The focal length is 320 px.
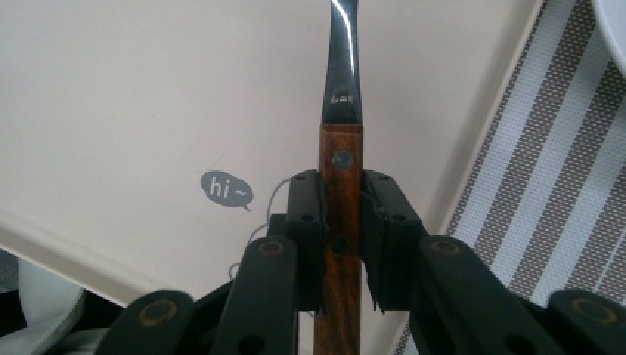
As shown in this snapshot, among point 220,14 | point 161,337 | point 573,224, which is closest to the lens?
point 161,337

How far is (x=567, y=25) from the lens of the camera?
147 millimetres

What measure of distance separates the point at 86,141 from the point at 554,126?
26.0 centimetres

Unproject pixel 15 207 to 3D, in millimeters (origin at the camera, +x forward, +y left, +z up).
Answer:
(213, 198, -20)

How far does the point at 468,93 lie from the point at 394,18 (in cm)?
5.2

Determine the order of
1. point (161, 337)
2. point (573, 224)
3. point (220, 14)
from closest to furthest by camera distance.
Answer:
point (161, 337) → point (573, 224) → point (220, 14)

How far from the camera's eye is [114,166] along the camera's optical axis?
196mm

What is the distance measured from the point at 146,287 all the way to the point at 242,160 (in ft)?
0.332

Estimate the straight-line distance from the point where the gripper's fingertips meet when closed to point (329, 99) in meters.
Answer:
0.039

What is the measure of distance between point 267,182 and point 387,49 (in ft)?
0.306

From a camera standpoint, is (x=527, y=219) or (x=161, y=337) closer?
(x=161, y=337)

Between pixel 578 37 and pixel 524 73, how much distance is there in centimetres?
2.6

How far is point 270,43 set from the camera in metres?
0.172

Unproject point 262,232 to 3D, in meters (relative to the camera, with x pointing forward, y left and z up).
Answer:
(0.181, 0.028, -0.031)

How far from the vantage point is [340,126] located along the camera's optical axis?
86mm

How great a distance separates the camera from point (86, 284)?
19.1cm

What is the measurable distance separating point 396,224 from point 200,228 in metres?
0.144

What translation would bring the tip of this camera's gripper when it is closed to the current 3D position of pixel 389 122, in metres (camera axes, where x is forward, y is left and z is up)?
(0.051, -0.030, 0.037)

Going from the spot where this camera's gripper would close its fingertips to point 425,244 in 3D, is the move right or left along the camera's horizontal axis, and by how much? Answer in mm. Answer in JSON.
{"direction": "right", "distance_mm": 17}

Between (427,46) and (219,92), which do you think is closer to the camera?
(427,46)

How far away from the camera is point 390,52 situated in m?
0.161

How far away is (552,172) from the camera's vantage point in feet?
0.501

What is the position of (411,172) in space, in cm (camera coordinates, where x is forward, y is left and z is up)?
(16.3, -5.1, 0.3)

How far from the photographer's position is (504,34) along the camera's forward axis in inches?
5.89

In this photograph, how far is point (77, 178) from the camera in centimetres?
20.1

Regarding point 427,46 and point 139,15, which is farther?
point 139,15

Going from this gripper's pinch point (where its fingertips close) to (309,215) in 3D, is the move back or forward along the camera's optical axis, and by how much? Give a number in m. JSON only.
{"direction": "back", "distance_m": 0.036}
